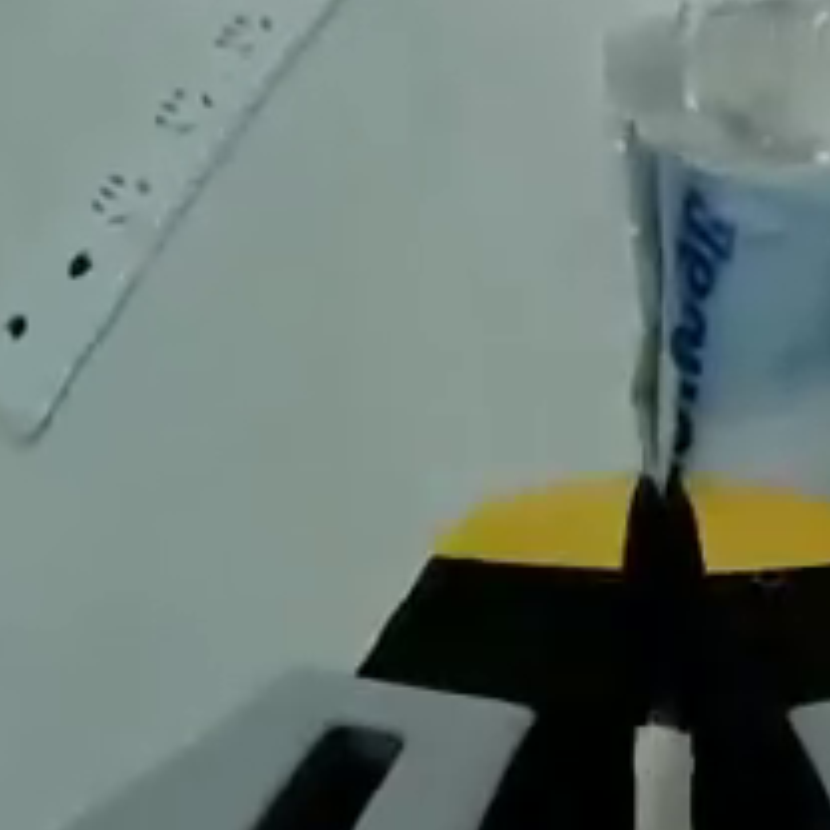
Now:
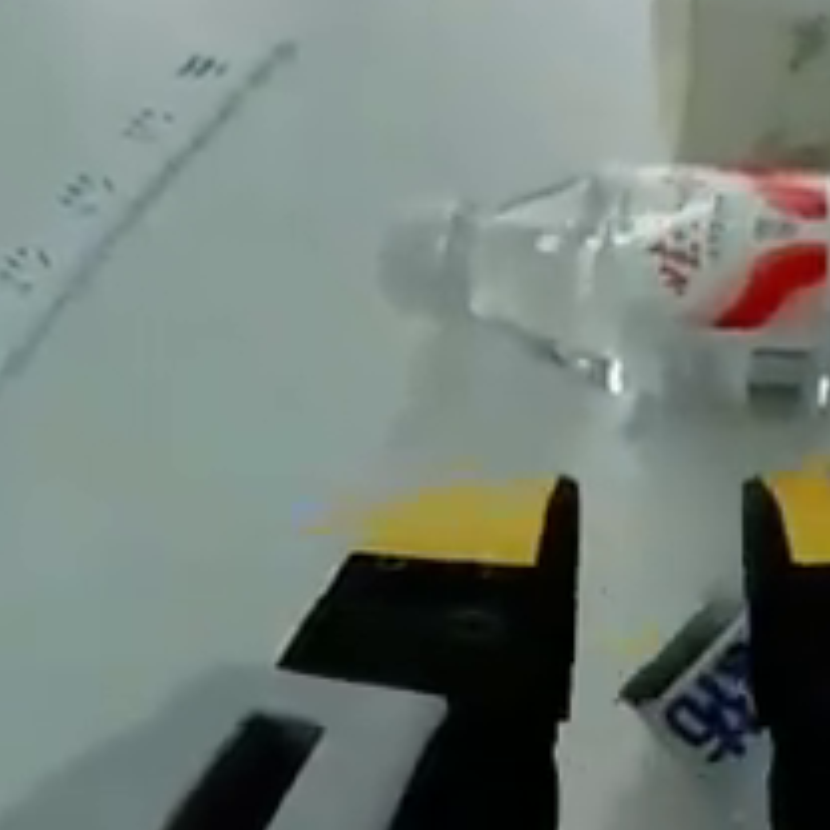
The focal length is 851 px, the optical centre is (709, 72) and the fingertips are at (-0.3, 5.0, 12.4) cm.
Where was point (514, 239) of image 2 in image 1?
[736, 34]
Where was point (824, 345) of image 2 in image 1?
out of view
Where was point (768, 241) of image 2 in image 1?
out of view
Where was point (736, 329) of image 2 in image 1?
out of view
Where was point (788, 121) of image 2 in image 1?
out of view
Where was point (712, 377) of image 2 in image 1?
out of view
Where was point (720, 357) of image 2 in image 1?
out of view
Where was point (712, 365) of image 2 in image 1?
out of view
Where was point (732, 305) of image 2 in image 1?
out of view
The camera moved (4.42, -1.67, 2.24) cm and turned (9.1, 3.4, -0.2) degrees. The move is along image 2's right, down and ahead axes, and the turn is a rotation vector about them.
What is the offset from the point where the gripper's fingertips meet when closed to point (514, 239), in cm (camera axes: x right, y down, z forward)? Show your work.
Match in image 1: (736, 34)
Lens distortion: small
With the camera's turn undone = (736, 34) rotated by (-9.1, -3.4, 0.2) degrees = (685, 170)
Parallax in x = 685 - 514 = 171 px
Pixels from centre = 685 - 709 = -24 px
Depth = (focal length * move right - pixels from centre * move ahead) / parallax = (851 * 4.42 - (-24) * 2.24) / 171 = (3761.42 - (-53.76)) / 171 = 3815.18 / 171 = 22.3 cm
Right of the camera ≈ -5.3 cm
Down from the camera ≈ 4.5 cm
Offset = (right, down, depth) - fingertips = (-5.3, 4.5, 22.3) - (-0.3, 5.0, 12.4) = (-5.0, -0.5, 9.9) cm
Is that point where the fingertips would close? no
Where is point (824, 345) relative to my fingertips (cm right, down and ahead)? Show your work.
Match in image 1: out of view, so can't triangulate
Depth ≈ 19.5 cm
Right of the camera ≈ 2.7 cm
Down from the camera ≈ 6.5 cm
Offset = (right, down, depth) - fingertips = (2.7, 6.5, 19.5) - (-0.3, 5.0, 12.4) = (3.0, 1.5, 7.1) cm
Is that point where the fingertips would close? no
